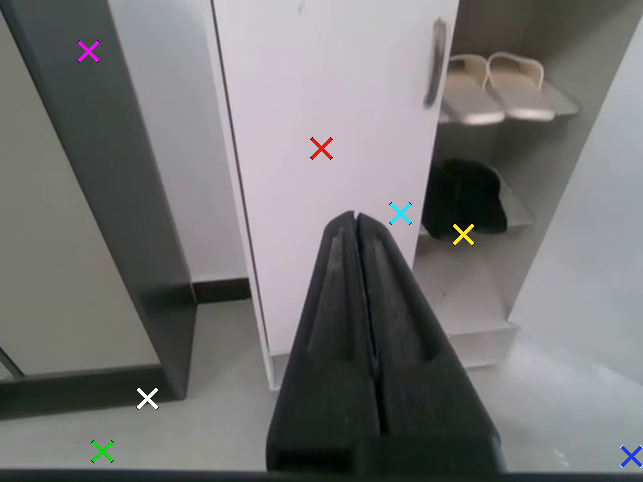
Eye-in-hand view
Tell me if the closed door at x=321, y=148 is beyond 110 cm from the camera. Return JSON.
{"estimate": false}
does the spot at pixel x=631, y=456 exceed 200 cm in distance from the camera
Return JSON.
{"estimate": false}
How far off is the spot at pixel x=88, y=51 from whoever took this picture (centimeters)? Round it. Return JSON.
{"estimate_cm": 59}
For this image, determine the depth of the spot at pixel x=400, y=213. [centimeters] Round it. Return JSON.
{"estimate_cm": 65}
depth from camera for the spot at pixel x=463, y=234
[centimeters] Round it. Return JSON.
{"estimate_cm": 75}
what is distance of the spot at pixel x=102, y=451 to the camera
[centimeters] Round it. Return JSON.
{"estimate_cm": 84}
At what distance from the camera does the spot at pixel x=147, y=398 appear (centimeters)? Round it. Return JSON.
{"estimate_cm": 90}
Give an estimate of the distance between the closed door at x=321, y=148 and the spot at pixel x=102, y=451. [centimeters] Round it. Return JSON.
{"estimate_cm": 73}
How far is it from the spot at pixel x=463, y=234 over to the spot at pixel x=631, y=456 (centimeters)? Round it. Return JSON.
{"estimate_cm": 58}
